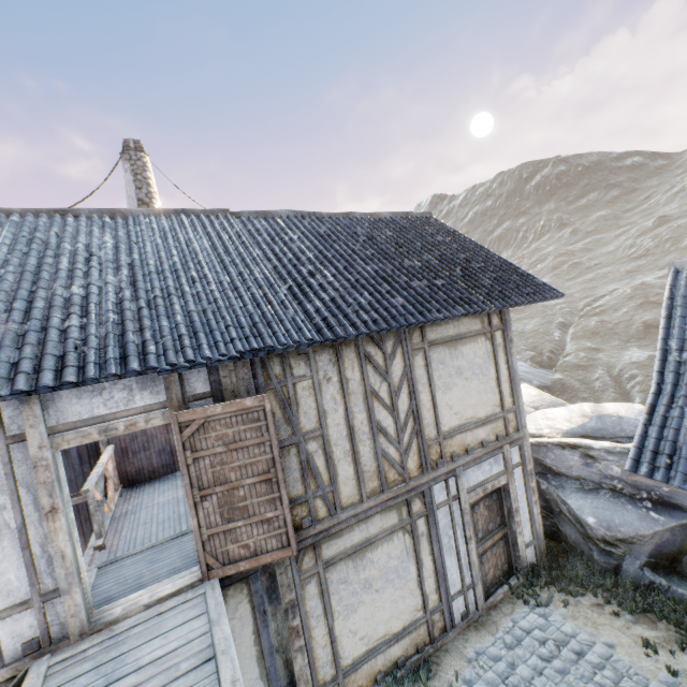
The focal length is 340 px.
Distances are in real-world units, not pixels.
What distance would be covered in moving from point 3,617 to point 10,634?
22 centimetres

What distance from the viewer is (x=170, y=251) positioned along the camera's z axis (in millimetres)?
5809

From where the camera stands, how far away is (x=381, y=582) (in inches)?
225

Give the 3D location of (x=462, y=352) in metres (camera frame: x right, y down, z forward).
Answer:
(2.34, 0.18, 6.77)

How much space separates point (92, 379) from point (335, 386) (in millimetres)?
3140

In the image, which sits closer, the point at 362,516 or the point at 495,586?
the point at 362,516

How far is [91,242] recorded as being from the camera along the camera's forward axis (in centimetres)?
561

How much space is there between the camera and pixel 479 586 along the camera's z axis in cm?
664

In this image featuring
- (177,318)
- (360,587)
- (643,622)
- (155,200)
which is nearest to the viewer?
(177,318)

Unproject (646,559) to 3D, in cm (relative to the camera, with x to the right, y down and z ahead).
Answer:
(588, 419, 666)

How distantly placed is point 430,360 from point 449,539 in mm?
3373

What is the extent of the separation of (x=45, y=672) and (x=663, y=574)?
9.68m

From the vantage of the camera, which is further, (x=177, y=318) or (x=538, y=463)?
(x=538, y=463)

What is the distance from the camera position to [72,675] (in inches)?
133

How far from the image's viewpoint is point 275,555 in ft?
15.0

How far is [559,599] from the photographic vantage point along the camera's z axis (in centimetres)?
672

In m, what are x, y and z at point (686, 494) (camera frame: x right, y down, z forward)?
(6.45, 2.84, 6.46)

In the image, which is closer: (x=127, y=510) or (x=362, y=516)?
(x=362, y=516)

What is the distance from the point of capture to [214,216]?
24.3 feet

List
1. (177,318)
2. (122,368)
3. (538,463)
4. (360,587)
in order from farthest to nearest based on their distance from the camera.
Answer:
1. (538,463)
2. (360,587)
3. (177,318)
4. (122,368)

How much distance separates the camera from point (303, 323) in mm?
4898

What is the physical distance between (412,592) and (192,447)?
4655 mm

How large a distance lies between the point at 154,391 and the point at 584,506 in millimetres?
8754
